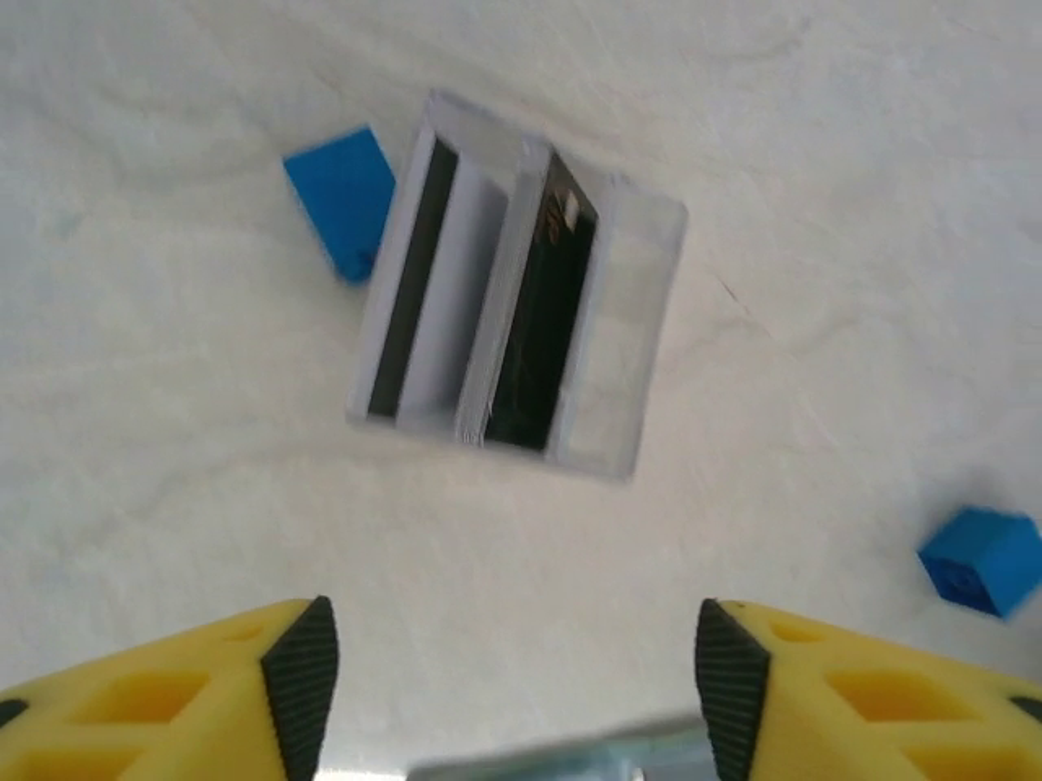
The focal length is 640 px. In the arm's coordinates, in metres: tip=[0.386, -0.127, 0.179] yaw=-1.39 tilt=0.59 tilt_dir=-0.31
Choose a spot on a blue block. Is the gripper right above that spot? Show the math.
Blue block: at (982, 560)
Spot straight below the gripper: (388, 507)
Offset right in the image ~ 0.257 m
Offset up in the image ~ -0.031 m
Image right, in the arm's axes = (cos(yaw), sin(yaw)) = (cos(-1.39), sin(-1.39)) = (0.180, -0.984)
Image up, in the arm's axes = (-sin(yaw), cos(yaw)) = (0.984, 0.180)
Move = offset right * image right + offset up * image up = 0.257 * (0.180, -0.984) + (-0.031) * (0.984, 0.180) = (0.016, -0.258) m
New position = tip + move = (0.386, -0.127) + (0.016, -0.258) = (0.402, -0.385) m
Length of the move = sqrt(0.016**2 + (-0.258)**2) = 0.258 m
Lined up (within 0.02 m)? 0.258 >= 0.02, so no
